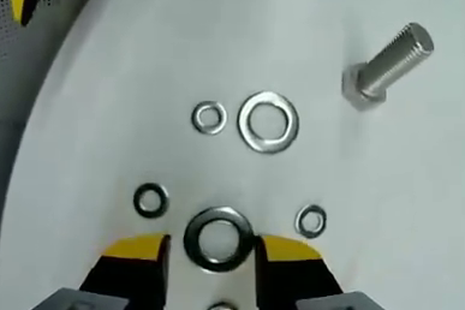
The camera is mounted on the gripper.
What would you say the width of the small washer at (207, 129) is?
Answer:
1.9 centimeters.
